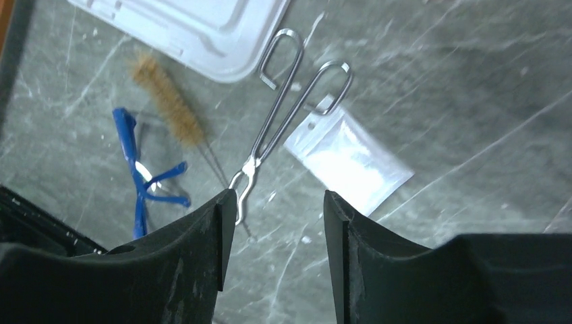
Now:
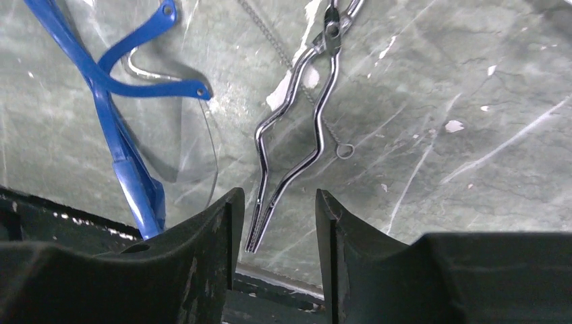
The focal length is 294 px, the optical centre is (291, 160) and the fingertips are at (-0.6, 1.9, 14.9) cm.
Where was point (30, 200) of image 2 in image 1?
[84, 240]
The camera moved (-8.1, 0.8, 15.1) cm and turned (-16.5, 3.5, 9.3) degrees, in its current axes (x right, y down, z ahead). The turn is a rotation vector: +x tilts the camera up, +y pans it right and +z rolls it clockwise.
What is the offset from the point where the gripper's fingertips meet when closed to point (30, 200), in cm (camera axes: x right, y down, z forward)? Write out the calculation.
Same point in image 1: (84, 240)
Lens distortion: small
Corrected for the turn = (84, 240) rotated by (16.5, -3.5, -9.3) degrees = (77, 189)
Parallax in x = 77 - 30 = 47 px
Pixels from centre = 77 - 291 = -214 px
Depth = (focal length × move right - pixels from centre × move ahead) / parallax = (294 × (-8.1) - (-214) × 15.1) / 47 = (-2381.4 - (-3231.4)) / 47 = 850 / 47 = 18.1 cm
Right of the camera ≈ -16.4 cm
Down from the camera ≈ 2.5 cm
From the fingertips = (right, down, depth) - fingertips = (-16.4, 2.5, 18.1) - (-0.6, 1.9, 14.9) = (-15.8, 0.6, 3.2) cm
Would closing now pinch that exact spot? no
